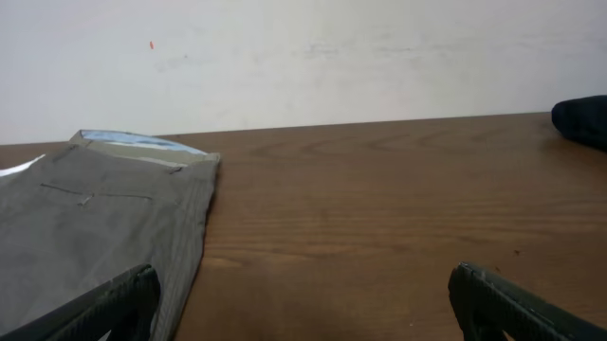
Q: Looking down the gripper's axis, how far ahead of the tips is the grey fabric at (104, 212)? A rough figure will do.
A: 0.19 m
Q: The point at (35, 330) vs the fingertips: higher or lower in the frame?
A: Lower
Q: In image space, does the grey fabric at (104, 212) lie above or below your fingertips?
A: Above
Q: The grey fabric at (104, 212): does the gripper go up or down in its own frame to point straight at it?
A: Down
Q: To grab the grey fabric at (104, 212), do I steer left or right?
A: Left
